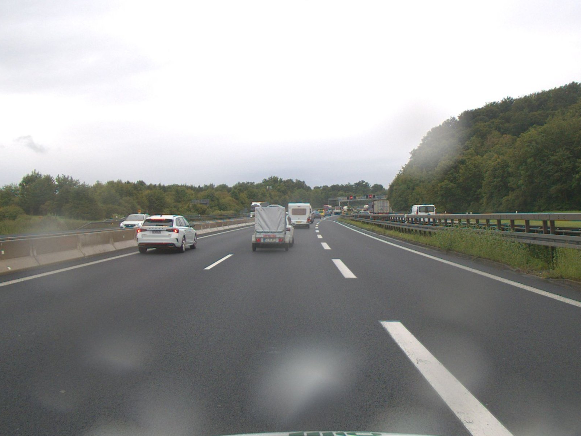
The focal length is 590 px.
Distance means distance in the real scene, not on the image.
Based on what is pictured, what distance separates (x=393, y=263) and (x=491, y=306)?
8461 mm

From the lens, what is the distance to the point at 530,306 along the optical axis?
976 cm

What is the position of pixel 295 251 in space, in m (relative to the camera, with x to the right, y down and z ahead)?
(0.20, 1.33, 24.13)

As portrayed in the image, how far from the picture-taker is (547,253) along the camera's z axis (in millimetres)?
16855

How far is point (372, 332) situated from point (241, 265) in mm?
10482

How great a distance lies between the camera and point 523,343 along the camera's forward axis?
7.01 meters

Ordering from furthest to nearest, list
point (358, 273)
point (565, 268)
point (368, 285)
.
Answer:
point (358, 273) → point (565, 268) → point (368, 285)

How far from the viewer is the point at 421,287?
12461 millimetres

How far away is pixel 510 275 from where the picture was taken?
14844mm

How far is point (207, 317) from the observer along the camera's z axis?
29.3ft

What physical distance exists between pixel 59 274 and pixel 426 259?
38.0 feet

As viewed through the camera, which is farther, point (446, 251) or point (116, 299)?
point (446, 251)

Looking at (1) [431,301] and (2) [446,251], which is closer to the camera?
(1) [431,301]

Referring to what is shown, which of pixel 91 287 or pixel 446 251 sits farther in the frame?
pixel 446 251

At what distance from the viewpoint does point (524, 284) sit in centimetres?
1307

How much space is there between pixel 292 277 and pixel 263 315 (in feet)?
18.4

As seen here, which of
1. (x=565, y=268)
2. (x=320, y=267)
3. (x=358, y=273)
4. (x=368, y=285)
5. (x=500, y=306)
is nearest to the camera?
(x=500, y=306)

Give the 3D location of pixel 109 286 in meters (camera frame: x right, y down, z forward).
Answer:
(-3.84, 1.39, 12.59)

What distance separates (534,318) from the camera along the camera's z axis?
28.6 ft

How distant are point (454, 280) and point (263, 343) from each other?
7722 millimetres

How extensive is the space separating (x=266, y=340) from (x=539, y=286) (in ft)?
25.6

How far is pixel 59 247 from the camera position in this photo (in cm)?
1879

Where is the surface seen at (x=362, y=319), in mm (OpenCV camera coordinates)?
(1068, 1429, 8687)
